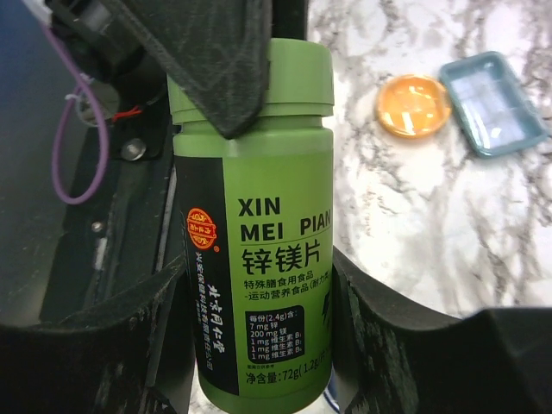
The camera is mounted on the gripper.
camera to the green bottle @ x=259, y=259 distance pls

0.09 metres

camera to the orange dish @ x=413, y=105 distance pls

0.36 metres

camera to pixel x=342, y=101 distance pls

0.39 metres

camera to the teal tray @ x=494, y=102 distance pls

0.35 metres

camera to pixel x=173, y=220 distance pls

0.38 metres

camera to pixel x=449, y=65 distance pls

0.36 metres

